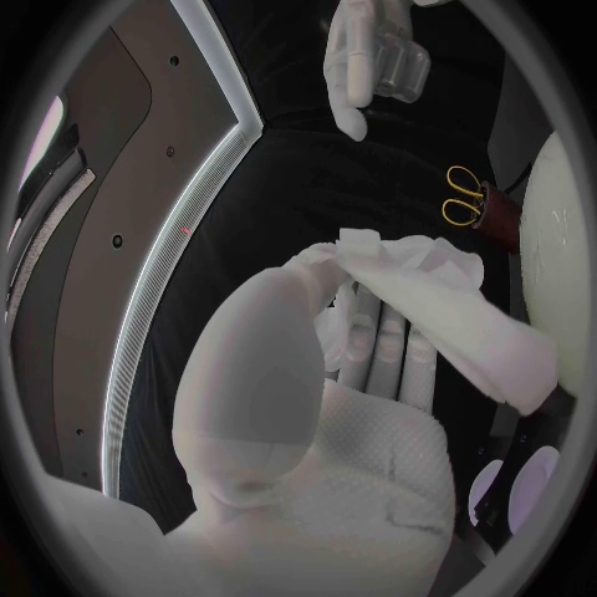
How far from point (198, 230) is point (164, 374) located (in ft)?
2.56

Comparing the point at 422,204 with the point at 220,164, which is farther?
the point at 220,164

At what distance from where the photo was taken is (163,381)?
2.416 feet

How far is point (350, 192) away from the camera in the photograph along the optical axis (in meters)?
0.76

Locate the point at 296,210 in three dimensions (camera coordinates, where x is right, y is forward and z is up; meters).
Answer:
(-0.018, 0.815, 0.362)

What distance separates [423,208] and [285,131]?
116.1cm

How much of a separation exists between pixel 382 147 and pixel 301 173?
527 millimetres

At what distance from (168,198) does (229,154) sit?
0.55 meters

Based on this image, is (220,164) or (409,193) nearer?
(409,193)

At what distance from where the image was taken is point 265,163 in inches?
40.86

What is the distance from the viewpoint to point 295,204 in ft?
2.73

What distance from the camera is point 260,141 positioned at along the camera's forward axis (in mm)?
1186

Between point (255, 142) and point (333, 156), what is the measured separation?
0.79 m

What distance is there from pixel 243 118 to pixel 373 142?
1048 mm

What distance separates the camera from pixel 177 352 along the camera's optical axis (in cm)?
76.3

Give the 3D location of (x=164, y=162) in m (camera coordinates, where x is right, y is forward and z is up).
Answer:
(-0.867, 0.734, 0.705)

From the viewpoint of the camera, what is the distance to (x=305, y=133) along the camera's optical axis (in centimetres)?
104.0

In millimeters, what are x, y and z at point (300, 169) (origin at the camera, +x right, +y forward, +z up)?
(1, 911, 632)

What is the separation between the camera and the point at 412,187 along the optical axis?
67.8 cm

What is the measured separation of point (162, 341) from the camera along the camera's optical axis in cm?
82.0

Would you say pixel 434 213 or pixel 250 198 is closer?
pixel 434 213
